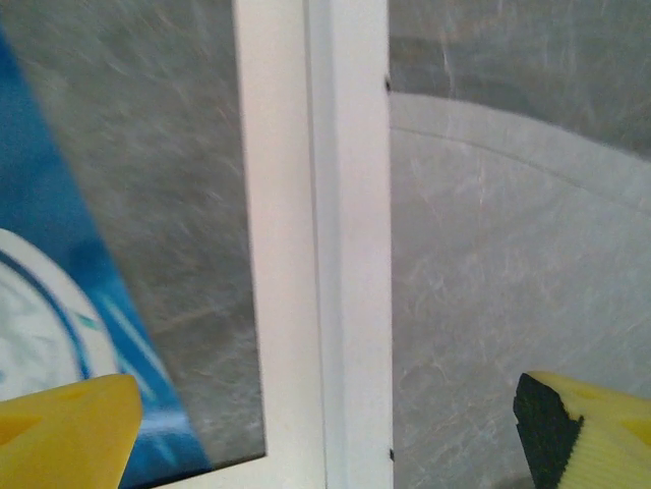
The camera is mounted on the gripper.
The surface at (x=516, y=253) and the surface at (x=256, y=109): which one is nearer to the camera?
The closer one is the surface at (x=256, y=109).
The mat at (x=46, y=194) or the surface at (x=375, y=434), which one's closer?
The mat at (x=46, y=194) is nearer.
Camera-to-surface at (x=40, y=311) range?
Its depth is about 12.7 cm.
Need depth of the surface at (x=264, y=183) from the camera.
Looks like 14.6 cm.
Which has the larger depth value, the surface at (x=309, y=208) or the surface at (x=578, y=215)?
I think the surface at (x=578, y=215).
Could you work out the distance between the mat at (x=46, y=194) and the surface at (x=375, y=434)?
It comes to 15.9 cm.
